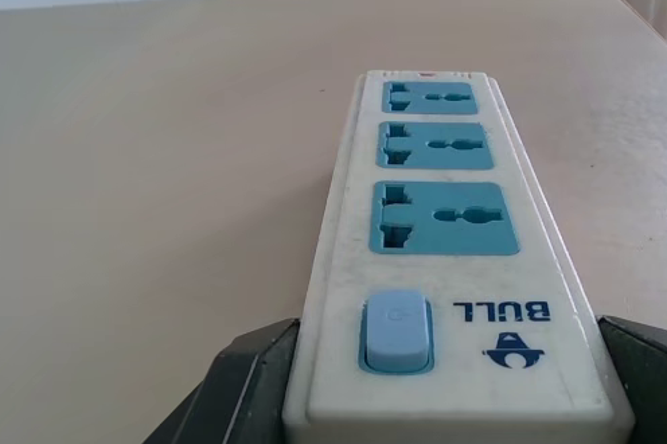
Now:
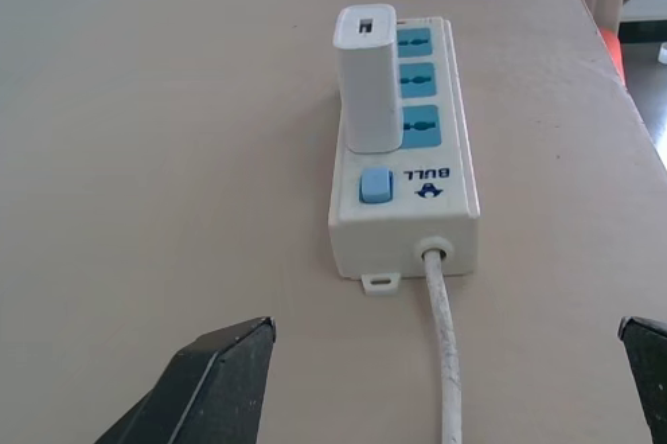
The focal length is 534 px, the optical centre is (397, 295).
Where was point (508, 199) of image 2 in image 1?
out of view
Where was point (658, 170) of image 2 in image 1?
out of view
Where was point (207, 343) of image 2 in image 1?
on the gripper
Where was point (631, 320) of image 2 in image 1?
on the gripper
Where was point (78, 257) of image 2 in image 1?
out of view
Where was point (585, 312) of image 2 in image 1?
out of view
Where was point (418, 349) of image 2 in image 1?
out of view
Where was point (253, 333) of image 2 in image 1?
on the gripper
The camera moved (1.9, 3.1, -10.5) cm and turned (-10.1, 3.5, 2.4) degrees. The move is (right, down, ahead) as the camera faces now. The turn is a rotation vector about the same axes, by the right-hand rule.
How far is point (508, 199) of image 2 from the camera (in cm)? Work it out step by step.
In image 1: out of view, so can't triangulate
Depth: about 24.5 cm
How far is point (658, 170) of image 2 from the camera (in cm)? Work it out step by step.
In image 1: out of view, so can't triangulate
Depth: about 25.2 cm
